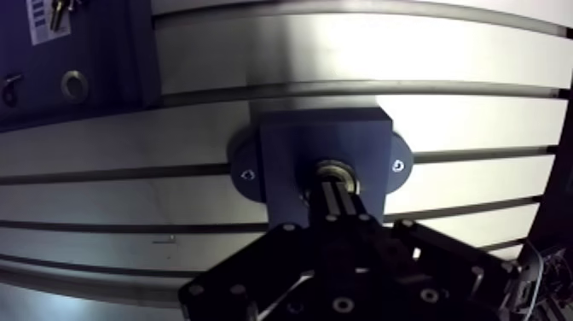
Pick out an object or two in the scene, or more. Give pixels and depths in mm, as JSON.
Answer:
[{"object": "dark blue housing", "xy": [286, 145], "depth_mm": 179}]

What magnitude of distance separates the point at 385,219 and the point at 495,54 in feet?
0.48

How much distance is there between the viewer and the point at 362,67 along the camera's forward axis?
18.3 cm

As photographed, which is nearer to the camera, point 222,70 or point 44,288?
point 222,70

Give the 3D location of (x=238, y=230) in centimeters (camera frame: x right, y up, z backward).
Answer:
(-2.7, -5.0, -24.2)

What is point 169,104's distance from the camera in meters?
0.20

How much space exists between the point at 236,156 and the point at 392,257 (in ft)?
0.40

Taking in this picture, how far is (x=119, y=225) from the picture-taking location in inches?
9.74

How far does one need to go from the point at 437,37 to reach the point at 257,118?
124mm

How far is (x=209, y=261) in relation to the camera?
255mm

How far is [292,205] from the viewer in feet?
0.64

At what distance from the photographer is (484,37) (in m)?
0.17

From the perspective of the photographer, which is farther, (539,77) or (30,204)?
(30,204)

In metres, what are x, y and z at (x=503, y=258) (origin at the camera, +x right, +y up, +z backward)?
(0.230, -0.094, -0.259)

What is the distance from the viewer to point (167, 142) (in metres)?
0.21

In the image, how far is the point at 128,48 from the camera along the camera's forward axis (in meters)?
0.15

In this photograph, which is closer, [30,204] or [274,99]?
[274,99]

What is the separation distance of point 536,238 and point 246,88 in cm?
32.0
